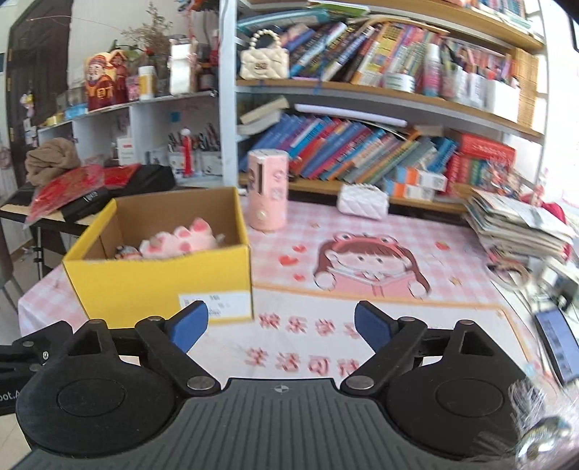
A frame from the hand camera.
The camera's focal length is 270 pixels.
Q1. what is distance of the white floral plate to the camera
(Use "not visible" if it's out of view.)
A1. not visible

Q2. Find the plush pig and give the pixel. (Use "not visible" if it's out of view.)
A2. column 181, row 242

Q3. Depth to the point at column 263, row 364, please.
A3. 28.7 centimeters.

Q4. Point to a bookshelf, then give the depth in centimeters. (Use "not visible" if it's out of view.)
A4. column 361, row 90, 56.9 centimeters

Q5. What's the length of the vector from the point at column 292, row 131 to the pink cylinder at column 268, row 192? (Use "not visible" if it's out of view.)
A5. 29.8 centimeters.

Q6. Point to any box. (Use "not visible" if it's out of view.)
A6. column 159, row 278

